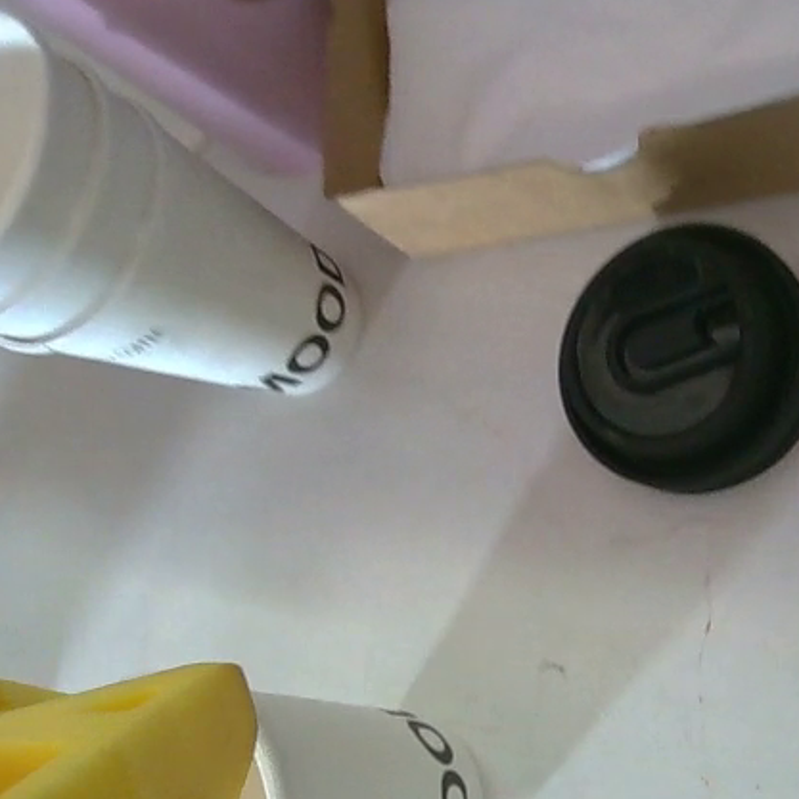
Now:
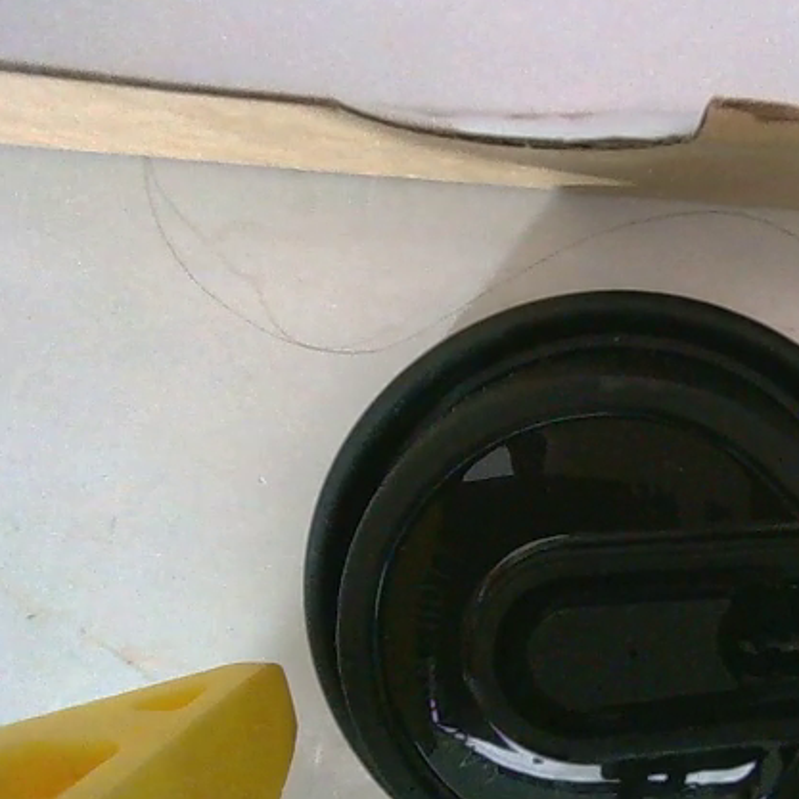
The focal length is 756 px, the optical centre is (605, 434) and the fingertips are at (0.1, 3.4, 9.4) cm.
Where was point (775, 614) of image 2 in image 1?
[714, 311]
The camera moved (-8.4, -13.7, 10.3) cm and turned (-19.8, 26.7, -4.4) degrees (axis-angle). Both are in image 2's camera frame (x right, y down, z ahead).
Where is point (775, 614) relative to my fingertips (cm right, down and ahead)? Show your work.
Match in image 1: (714, 311)
Lens distortion: small
Without the rotation = (714, 311) rotated by (19.8, -26.7, 4.4) degrees = (362, -7)
Shift in y = -7 - 614 = -621 px
Pixels from centre = -7 - 434 = -441 px
Depth = (focal length × move down - pixels from centre × move ahead) / shift = (756 × (-13.7) - (-441) × 10.3) / (-621) = (-10357.2 - (-4542.3)) / (-621) = -5814.9 / (-621) = 9.4 cm
Right of the camera = (x - centre x) × depth / focal length = (775 - 605) × 9.4 / 756 = 2.1 cm
Down from the camera = (y - centre y) × depth / focal length = (614 - 434) × 9.4 / 756 = 2.2 cm
Offset = (right, down, depth) - fingertips = (2.1, 2.2, 9.4) - (0.1, 3.4, 9.4) = (2.0, -1.2, 0.0) cm
If I closed now, would that point be between the fingertips? maybe
